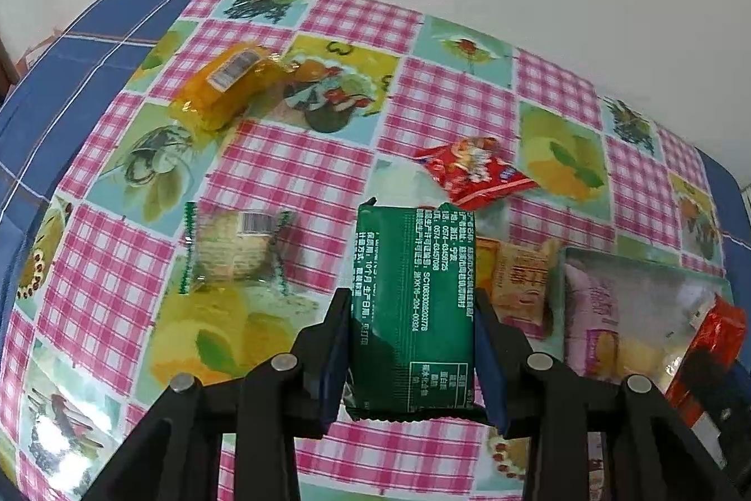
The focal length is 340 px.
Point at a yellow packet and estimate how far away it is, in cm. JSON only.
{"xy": [220, 89], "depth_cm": 22.8}
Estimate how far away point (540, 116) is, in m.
0.333
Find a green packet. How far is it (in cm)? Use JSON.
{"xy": [413, 259], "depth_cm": 10.7}
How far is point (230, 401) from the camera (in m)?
0.067
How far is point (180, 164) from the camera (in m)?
0.237
